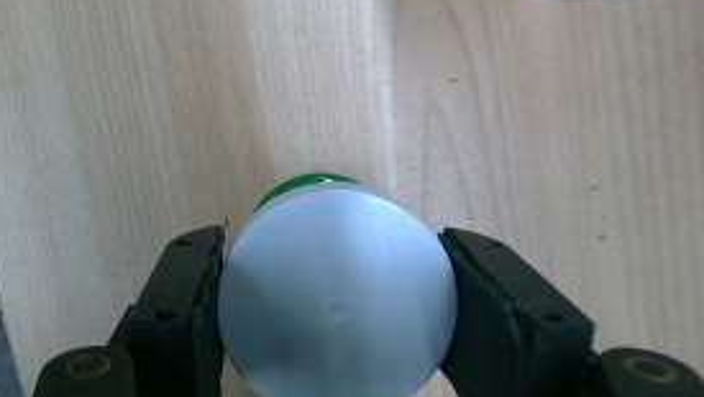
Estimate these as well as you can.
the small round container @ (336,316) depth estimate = 8.8 centimeters
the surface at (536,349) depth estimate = 7.3 centimeters
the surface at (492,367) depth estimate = 8.2 centimeters
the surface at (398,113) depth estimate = 15.8 centimeters
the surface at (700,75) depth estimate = 16.6 centimeters
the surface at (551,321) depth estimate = 7.6 centimeters
